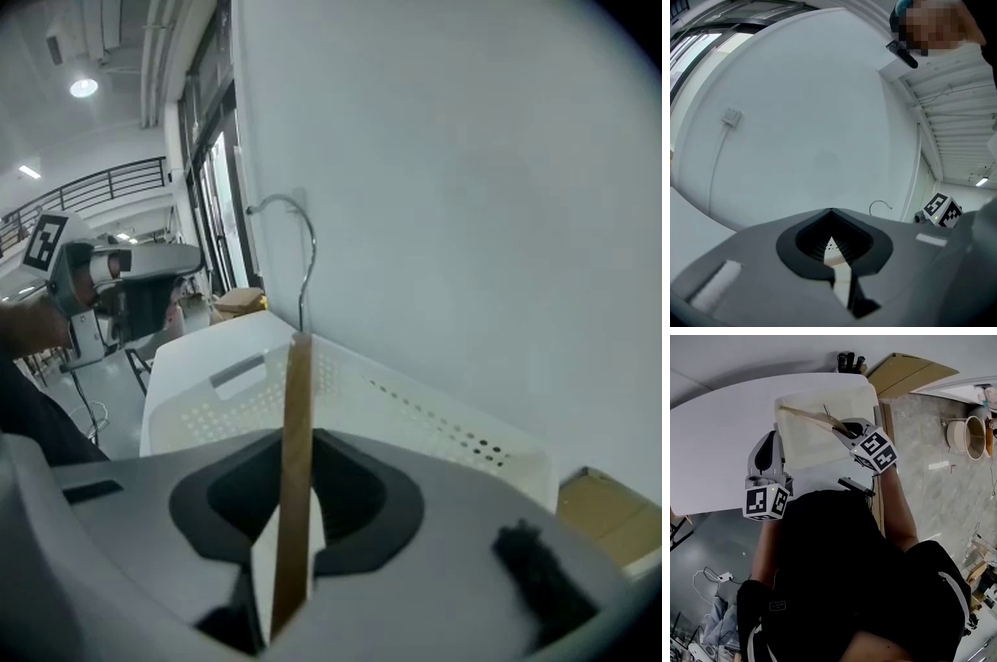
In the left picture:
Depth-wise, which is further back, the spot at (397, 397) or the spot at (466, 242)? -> spot at (466, 242)
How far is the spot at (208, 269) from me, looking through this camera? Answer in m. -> 2.997
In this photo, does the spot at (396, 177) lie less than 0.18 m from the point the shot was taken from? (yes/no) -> no
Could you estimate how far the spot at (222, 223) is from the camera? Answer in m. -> 2.059
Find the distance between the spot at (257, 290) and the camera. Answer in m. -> 1.123
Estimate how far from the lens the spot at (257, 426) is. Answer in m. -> 0.291
